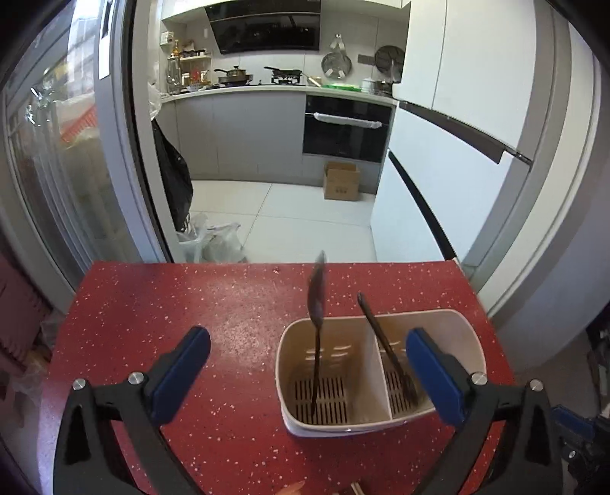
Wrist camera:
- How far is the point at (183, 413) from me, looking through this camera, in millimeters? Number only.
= 227
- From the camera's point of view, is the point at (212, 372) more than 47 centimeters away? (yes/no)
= No
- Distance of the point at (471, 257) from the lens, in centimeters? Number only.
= 46.0
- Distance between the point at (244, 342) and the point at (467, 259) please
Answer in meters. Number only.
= 0.501
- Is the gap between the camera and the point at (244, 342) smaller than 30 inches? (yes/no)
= Yes
